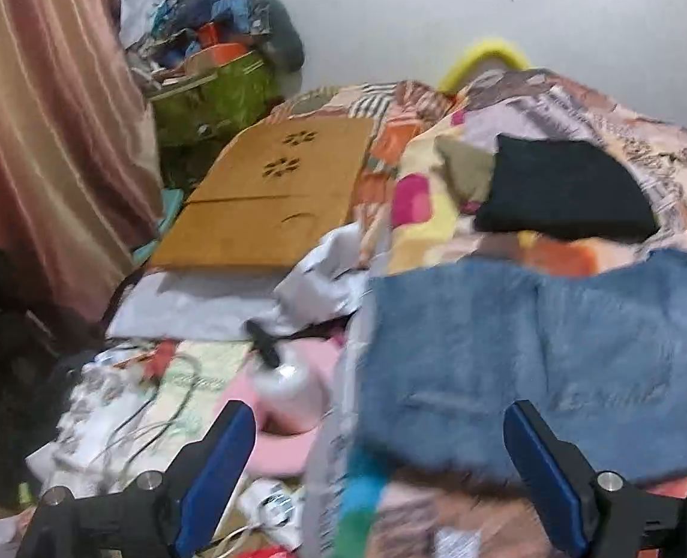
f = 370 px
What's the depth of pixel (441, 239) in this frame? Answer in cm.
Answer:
41.1 cm.
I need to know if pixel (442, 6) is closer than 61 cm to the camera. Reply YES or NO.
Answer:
NO.
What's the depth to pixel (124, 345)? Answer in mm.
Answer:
578 mm.
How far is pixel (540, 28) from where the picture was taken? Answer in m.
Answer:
1.159 m.
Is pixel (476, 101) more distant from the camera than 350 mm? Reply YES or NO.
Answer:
YES.
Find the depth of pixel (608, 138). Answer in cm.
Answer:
59.9 cm.
